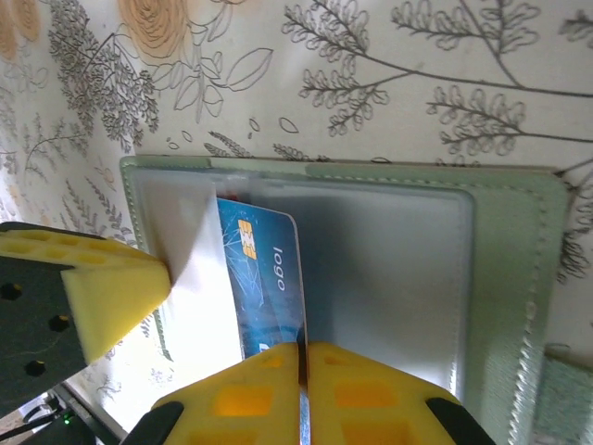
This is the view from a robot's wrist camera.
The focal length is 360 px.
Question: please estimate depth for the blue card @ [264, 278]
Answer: 112 mm

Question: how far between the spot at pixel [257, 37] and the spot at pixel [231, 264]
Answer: 70 mm

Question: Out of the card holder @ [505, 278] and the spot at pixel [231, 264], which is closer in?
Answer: the card holder @ [505, 278]

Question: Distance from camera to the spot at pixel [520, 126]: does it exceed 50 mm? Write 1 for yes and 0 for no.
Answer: 1

